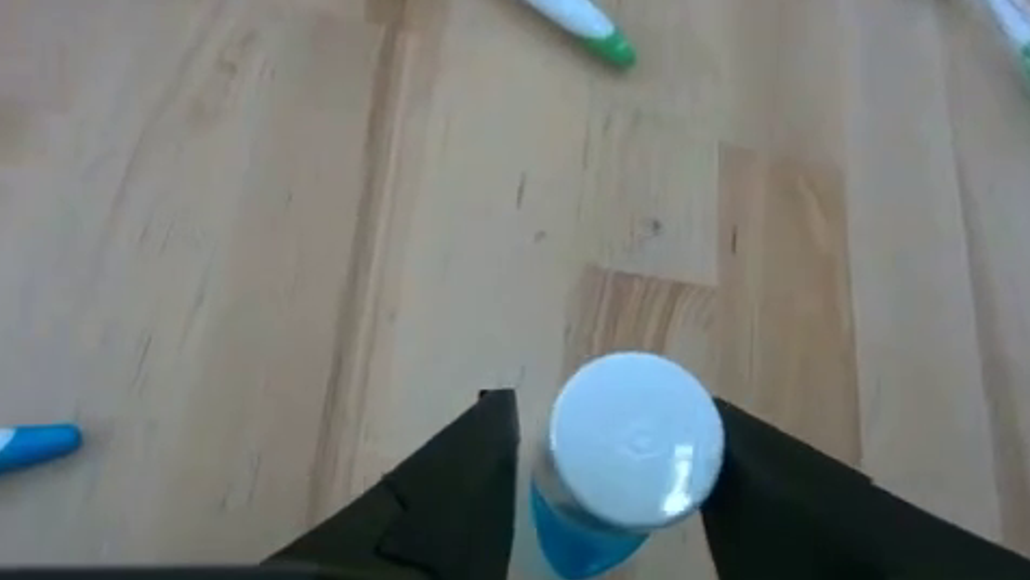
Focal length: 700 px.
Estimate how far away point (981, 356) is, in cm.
21.6
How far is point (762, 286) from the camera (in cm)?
20.6
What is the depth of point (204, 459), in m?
0.159
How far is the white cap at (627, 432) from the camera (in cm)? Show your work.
True size ≈ 2.2 cm
Edge pixels: (572, 377), (699, 504)
Size in pixels = sqrt((699 - 572)^2 + (504 - 377)^2) = 180 px
Depth = focal length * true size / size in pixels = 700 * 2.2 / 180 = 8.6 cm
